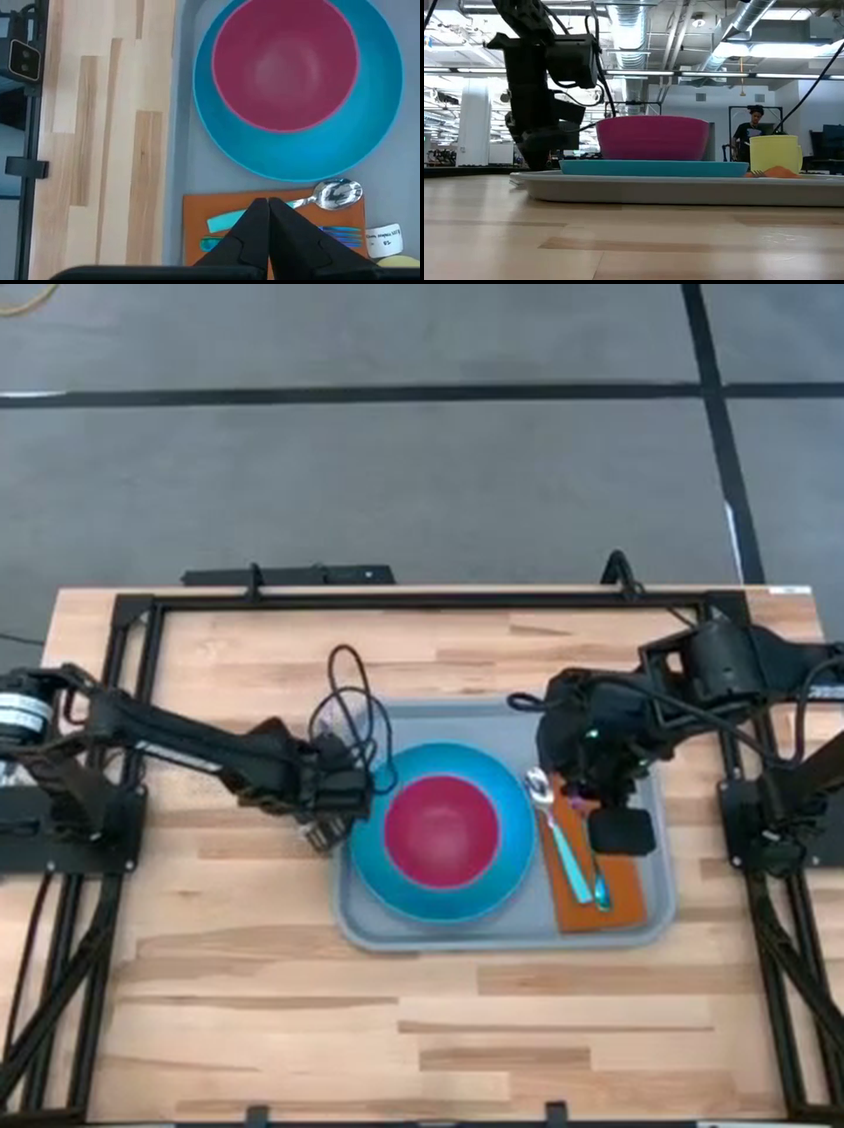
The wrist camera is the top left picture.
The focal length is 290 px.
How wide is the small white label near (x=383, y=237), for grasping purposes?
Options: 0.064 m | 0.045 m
0.045 m
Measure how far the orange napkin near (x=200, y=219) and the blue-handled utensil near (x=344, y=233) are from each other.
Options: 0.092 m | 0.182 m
0.182 m
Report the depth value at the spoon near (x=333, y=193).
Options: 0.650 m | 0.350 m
0.350 m
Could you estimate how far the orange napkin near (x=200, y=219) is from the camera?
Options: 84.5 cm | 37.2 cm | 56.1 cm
37.2 cm
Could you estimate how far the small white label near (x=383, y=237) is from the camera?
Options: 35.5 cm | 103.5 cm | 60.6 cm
35.5 cm
